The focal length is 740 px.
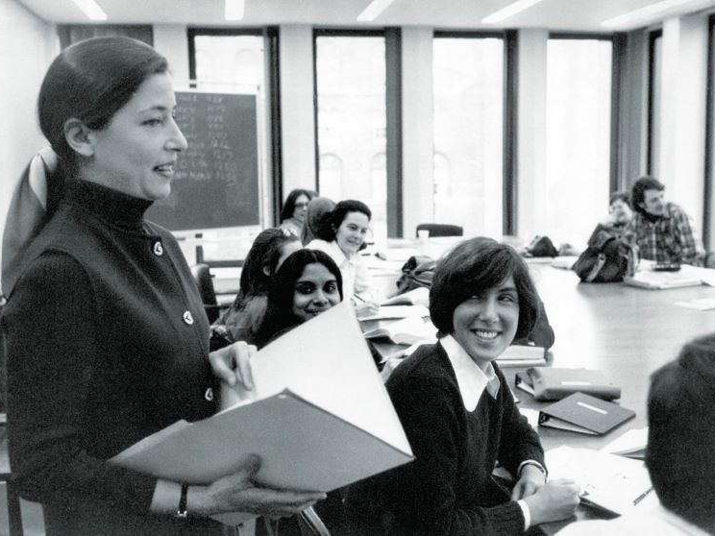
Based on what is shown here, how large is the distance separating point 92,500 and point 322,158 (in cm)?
753

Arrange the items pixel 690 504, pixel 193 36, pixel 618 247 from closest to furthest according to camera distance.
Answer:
pixel 690 504, pixel 618 247, pixel 193 36

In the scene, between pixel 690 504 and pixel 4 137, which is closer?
pixel 690 504

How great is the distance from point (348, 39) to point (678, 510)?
310 inches

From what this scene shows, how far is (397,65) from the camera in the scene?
8187 millimetres

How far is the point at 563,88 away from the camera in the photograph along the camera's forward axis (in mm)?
8684

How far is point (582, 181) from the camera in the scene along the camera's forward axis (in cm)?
889

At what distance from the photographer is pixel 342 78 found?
325 inches

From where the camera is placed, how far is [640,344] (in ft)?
9.14

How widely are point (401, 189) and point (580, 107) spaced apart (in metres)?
2.41

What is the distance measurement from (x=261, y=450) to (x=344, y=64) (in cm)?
774

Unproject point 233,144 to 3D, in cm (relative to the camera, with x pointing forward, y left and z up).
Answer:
(633, 107, 106)

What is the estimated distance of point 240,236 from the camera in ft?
23.1

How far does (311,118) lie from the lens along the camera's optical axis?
8.10m

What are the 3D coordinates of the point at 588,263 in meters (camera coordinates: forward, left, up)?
(4.26, -1.34, 0.03)

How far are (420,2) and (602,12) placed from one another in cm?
199

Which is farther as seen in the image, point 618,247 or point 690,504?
point 618,247

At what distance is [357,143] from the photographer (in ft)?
27.6

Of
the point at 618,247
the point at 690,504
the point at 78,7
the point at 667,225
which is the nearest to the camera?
the point at 690,504

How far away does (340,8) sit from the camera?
22.9 ft

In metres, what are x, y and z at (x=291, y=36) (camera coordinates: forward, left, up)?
(7.88, 0.70, 2.48)

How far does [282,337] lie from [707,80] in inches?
313

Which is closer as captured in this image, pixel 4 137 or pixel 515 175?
pixel 4 137
